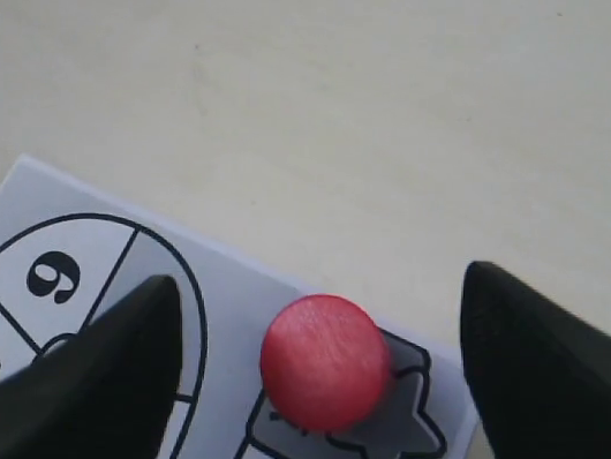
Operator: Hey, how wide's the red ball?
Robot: Looks like 3.5 centimeters.
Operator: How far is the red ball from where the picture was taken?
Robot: The camera is 15.0 centimeters from the red ball.
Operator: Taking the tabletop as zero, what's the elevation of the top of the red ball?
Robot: It reaches 5.1 centimeters.
